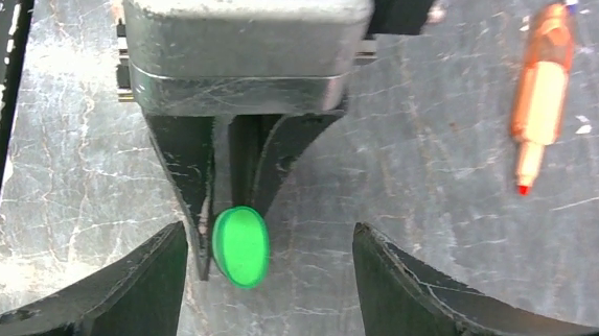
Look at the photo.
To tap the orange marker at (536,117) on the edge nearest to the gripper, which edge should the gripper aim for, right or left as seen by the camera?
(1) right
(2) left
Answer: 2
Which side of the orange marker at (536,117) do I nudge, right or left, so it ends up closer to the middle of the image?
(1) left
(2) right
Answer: 2
